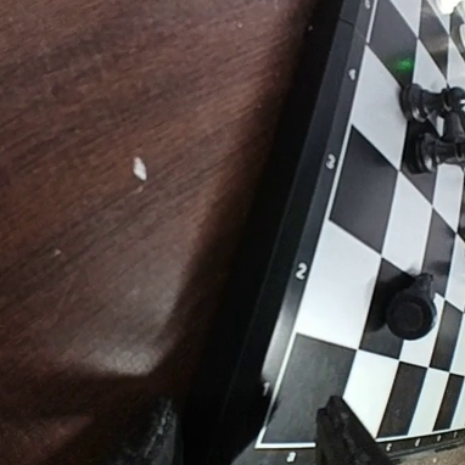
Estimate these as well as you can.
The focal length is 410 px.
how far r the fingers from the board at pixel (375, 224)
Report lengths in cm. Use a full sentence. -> Right now, the board at pixel (375, 224) is 7.0 centimetres from the gripper tips.
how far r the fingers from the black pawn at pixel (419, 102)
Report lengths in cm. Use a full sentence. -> Right now, the black pawn at pixel (419, 102) is 12.2 centimetres from the gripper tips.
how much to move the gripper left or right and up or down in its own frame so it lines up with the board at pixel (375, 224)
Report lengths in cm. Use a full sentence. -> Aligning the claw with the board at pixel (375, 224) in the tool frame takes 4.0 centimetres right and 2.9 centimetres up.
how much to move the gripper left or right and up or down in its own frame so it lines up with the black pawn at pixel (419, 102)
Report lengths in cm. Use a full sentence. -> The alignment correction needed for the black pawn at pixel (419, 102) in the gripper's frame is 6.4 centimetres right and 6.3 centimetres up.
